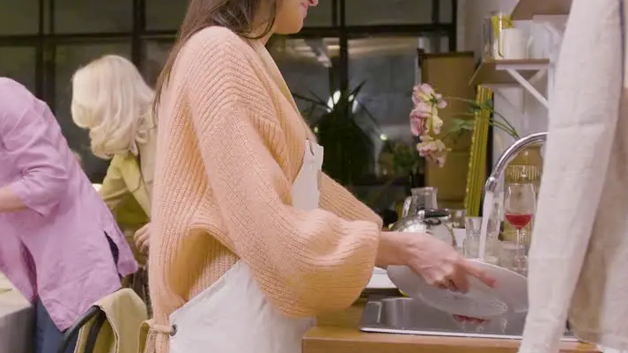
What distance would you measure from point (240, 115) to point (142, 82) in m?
2.28

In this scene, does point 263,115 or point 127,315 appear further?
point 127,315

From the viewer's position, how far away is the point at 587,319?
901mm

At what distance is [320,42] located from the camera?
863cm

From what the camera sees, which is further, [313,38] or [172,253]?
[313,38]

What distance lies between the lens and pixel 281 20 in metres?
1.56

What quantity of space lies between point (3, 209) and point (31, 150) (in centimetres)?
18

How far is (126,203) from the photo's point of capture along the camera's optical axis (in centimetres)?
366

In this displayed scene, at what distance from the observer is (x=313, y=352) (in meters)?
1.44

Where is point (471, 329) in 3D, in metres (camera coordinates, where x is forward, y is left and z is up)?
(1.79, -0.28, -0.27)

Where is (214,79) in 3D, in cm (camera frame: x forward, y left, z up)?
(138, 14, 14)

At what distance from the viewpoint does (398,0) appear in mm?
8559

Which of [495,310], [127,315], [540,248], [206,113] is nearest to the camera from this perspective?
[540,248]

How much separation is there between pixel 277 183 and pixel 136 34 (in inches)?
301

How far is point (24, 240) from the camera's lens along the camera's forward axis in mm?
2643

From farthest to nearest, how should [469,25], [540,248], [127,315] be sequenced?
[469,25], [127,315], [540,248]

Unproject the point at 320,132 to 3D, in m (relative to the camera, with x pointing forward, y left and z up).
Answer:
(7.40, -0.04, 0.33)

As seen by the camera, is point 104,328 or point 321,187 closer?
point 321,187

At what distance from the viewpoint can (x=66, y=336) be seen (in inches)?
84.0

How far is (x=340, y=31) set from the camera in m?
8.53

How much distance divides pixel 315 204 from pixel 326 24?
7089mm

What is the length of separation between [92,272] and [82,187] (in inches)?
10.2

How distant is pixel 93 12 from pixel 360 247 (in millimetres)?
7923
